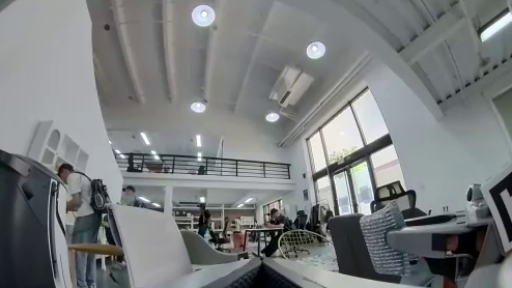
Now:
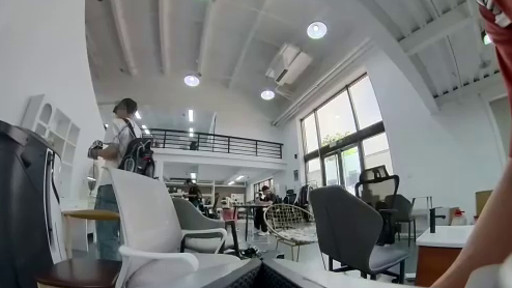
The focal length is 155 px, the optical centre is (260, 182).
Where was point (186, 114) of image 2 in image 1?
[193, 139]
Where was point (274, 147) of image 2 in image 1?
[281, 168]
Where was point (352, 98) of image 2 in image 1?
[356, 114]
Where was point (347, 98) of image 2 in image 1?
[351, 114]
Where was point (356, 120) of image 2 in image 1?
[361, 135]
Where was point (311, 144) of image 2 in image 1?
[319, 162]
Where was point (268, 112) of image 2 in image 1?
[274, 134]
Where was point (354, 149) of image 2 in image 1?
[363, 164]
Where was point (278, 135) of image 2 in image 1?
[285, 155]
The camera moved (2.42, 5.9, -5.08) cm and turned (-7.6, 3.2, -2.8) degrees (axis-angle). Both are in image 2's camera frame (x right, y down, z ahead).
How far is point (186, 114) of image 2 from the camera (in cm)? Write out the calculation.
Same point in image 1: (193, 139)
Lens distortion: too large to triangulate
Depth by eye ≈ 558.9 cm
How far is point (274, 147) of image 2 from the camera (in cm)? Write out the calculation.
Same point in image 1: (281, 168)
Lens distortion: small
With the camera's turn undone = (281, 168) rotated by (7.6, -3.2, 2.8) degrees = (274, 148)
Parallax in y = 148 − 147 = 1 px, too small to triangulate
Depth by eye ≈ 695.8 cm
